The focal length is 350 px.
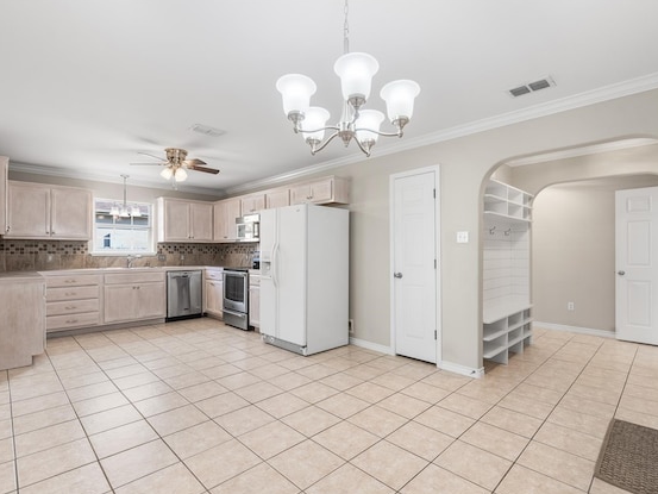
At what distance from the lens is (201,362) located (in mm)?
3867

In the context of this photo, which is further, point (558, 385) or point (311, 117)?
point (558, 385)

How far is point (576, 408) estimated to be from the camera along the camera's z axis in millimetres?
2764

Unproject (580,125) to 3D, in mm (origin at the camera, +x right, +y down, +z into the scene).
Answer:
(2042, -987, 2838)

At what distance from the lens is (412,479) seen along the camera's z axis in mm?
1911

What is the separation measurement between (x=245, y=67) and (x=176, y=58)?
0.45 metres

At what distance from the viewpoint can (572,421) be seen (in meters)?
2.56

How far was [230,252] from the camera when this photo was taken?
7270 mm

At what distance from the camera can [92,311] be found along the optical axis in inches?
204

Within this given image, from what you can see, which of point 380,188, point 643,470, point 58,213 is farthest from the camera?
point 58,213

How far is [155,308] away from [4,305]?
89.1 inches

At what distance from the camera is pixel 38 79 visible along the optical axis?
2.61 m

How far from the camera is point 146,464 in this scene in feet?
6.62

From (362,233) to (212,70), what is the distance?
265 cm

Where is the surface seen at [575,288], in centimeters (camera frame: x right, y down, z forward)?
(372, 63, 526)

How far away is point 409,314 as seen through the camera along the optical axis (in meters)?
3.99

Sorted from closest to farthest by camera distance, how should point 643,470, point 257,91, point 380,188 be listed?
point 643,470
point 257,91
point 380,188

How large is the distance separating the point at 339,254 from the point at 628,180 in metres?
4.18

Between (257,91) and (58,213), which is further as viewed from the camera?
(58,213)

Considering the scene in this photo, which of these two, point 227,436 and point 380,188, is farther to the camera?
point 380,188

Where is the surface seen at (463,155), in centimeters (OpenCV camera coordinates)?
(138, -94, 358)

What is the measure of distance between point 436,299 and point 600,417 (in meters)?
1.61

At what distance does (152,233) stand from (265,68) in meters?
5.07
